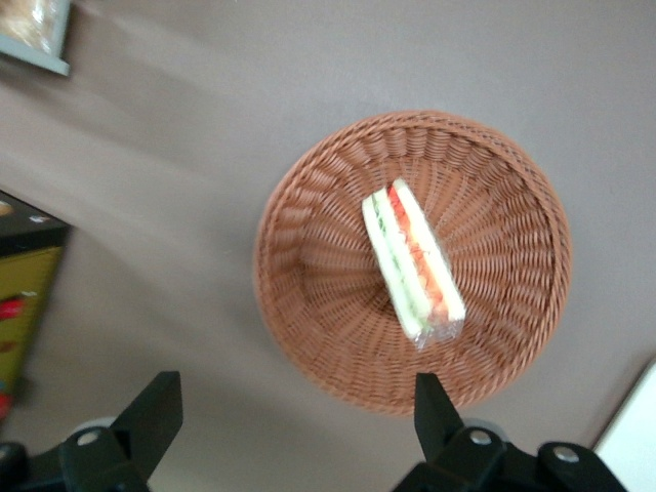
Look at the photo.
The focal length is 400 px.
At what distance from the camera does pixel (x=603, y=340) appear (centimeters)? It's 42.9 centimeters away.
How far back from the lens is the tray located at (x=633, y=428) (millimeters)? Depth: 441 millimeters.
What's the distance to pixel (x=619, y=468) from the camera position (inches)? Somewhere near 17.8 inches.
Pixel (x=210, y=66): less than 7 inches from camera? no
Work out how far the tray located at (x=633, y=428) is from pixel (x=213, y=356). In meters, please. Around 0.481 meters, point to point.
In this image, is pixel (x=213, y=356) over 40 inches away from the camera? no
